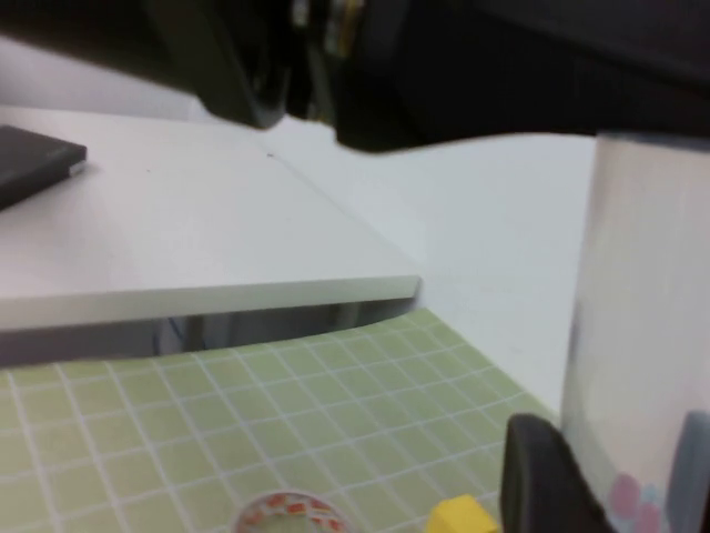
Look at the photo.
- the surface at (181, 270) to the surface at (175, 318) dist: 5.5 centimetres
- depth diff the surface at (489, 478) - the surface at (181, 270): -15.2 centimetres
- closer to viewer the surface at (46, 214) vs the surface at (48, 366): the surface at (48, 366)
